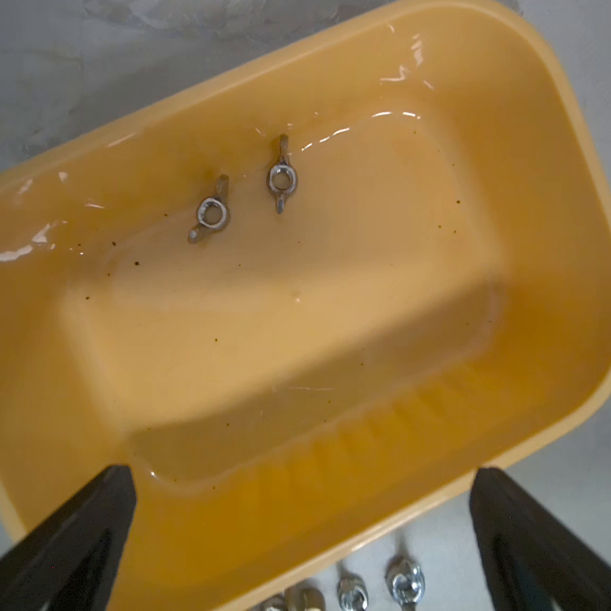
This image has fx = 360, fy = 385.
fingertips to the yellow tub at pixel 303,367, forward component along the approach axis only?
About 8.5 cm.
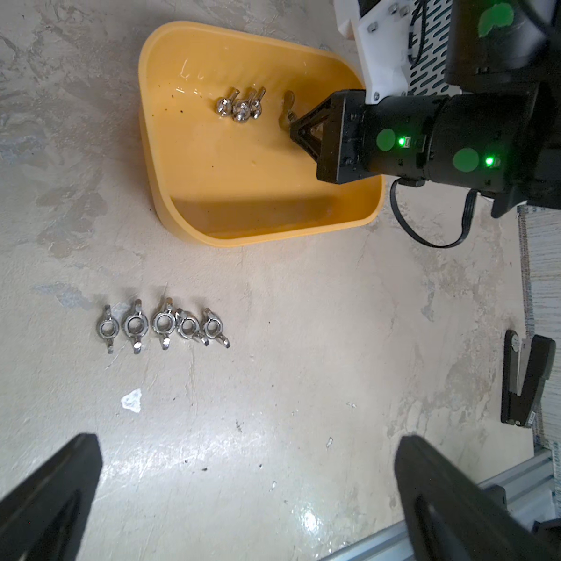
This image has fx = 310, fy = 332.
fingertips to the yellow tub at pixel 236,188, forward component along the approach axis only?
About 25.5 cm.
